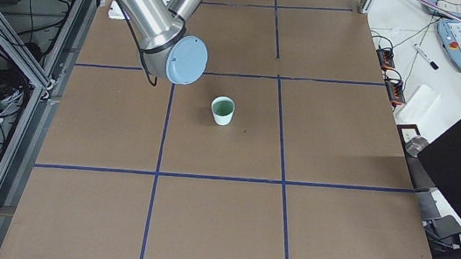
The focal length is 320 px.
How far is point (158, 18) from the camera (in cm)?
71.4
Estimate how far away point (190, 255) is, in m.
0.89
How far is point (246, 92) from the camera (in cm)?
120.1
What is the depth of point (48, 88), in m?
2.17
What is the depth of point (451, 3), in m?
1.77
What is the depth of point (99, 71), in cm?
126.0
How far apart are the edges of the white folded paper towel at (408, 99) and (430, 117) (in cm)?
10.0
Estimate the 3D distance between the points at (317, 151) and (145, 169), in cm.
56.2
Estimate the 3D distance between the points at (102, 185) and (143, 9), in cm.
59.6
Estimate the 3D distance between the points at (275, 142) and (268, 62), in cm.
34.3
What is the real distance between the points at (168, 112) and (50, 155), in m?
0.41
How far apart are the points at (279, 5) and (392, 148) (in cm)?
75.8
